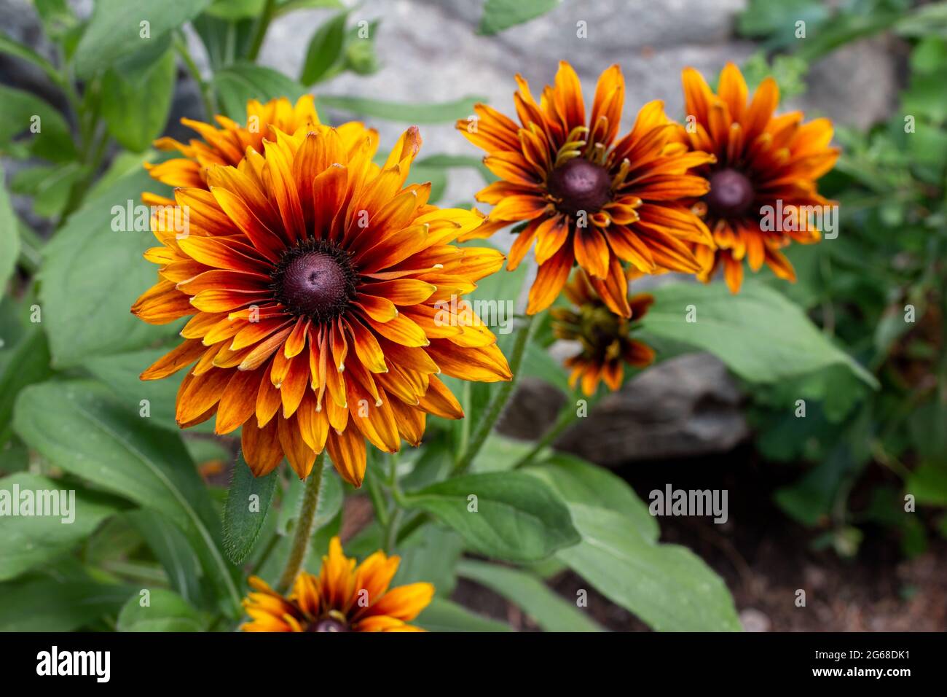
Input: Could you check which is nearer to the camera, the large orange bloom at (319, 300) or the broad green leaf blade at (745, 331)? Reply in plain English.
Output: The large orange bloom sits closer.
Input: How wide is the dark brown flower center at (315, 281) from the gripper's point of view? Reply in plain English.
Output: It measures about 2.3 centimeters.
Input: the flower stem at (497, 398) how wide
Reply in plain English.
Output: Somewhere near 0.5 centimeters.
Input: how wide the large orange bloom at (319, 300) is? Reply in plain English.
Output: 9.8 centimeters or so.
